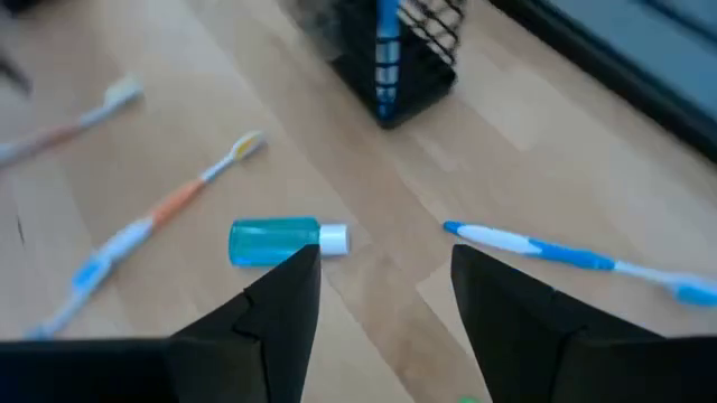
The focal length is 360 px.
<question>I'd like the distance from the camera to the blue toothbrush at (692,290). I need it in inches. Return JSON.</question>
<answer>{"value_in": 9.2}</answer>
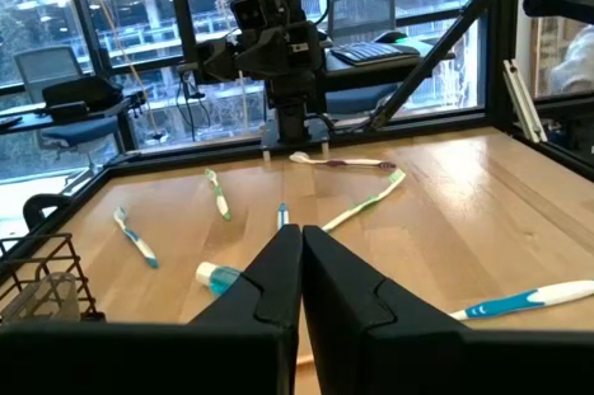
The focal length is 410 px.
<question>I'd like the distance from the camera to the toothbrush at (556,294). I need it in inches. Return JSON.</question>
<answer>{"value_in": 12.8}</answer>
